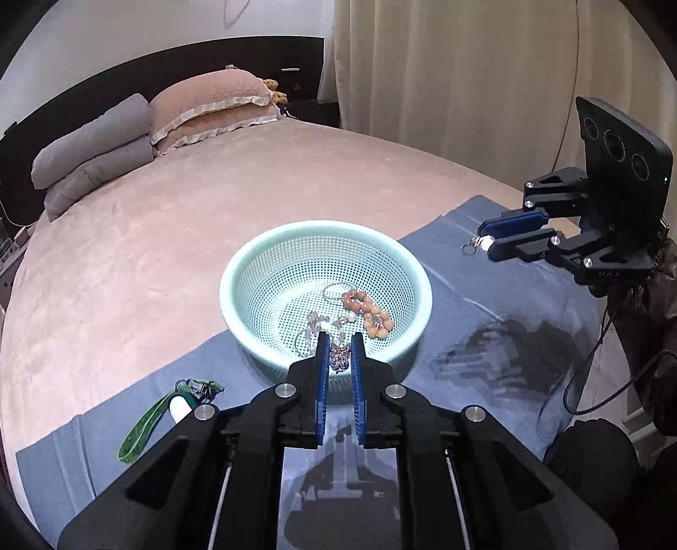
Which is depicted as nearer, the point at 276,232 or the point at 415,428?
the point at 415,428

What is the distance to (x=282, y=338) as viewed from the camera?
277 millimetres

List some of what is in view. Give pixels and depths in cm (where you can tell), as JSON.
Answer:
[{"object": "mint basket", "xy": [237, 271], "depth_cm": 25.2}, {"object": "blue cloth", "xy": [488, 296], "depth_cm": 33.8}, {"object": "small pink charm", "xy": [340, 355]}]

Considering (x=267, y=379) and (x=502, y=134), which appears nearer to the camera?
(x=267, y=379)

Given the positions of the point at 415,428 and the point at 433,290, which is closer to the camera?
the point at 415,428

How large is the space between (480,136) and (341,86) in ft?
3.026

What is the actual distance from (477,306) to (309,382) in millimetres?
317

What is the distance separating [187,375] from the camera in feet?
0.774

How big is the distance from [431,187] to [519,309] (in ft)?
1.230

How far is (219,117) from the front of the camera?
3.258 ft

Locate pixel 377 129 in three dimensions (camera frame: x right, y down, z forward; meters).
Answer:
(0.236, -0.883, 1.397)

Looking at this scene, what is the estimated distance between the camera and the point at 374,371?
3.65 inches

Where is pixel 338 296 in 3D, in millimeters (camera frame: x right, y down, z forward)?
(0, 27, 331)

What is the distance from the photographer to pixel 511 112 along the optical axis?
782 mm

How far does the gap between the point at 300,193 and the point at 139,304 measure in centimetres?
38.4

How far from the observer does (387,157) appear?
0.733 m

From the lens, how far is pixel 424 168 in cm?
67.9

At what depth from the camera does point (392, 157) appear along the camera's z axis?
0.734 meters
